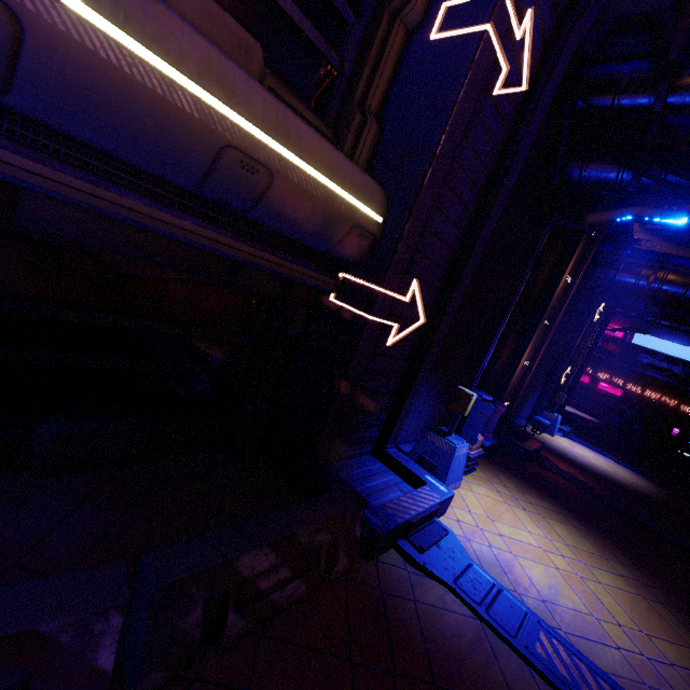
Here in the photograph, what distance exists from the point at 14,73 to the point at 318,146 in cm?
249

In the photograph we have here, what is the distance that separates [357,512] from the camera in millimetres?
4129

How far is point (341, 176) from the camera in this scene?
13.6ft

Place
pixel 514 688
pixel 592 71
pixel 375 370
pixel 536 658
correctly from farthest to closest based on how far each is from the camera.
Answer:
pixel 592 71 > pixel 375 370 > pixel 536 658 > pixel 514 688

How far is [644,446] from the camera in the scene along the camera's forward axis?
27.0 meters

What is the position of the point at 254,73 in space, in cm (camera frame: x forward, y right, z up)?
(382, -100, 300)

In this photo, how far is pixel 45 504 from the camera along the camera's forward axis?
3566mm

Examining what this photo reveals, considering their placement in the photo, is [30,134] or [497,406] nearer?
[30,134]

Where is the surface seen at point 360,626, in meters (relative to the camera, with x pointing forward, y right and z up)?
(3.60, 0.16, -2.94)

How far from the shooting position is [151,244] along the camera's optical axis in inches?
157

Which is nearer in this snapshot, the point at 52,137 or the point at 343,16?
the point at 52,137

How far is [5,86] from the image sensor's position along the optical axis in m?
2.25

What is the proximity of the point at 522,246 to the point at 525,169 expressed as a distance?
2.05 m

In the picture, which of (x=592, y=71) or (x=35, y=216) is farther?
(x=592, y=71)

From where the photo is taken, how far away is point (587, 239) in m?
12.2

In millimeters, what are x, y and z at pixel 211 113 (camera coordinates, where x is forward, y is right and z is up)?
(2922, -1128, 1959)

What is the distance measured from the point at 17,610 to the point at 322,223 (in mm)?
4081

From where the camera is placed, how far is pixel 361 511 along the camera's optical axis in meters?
4.20

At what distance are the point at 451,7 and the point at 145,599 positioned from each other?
725 cm

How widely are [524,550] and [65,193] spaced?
319 inches

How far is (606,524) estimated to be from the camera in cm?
886

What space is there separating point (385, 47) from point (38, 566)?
23.2 ft

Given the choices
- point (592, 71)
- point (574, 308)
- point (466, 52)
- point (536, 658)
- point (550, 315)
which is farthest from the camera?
point (574, 308)
